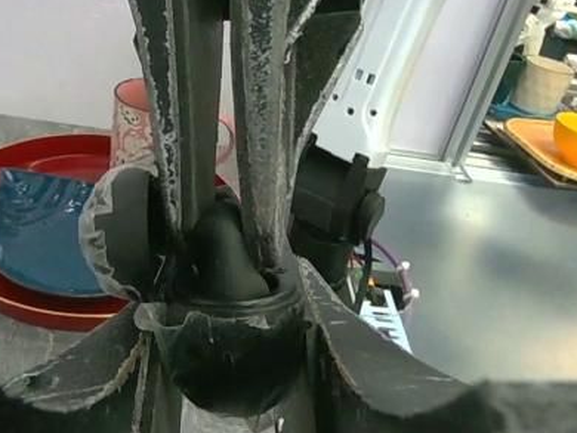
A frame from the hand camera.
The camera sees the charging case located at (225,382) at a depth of 9 centimeters.
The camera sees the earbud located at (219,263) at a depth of 10 centimeters.
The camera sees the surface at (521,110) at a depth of 108 centimeters.
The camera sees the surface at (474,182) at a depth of 84 centimeters.
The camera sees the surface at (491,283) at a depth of 65 centimeters.
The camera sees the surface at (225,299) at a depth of 9 centimeters.
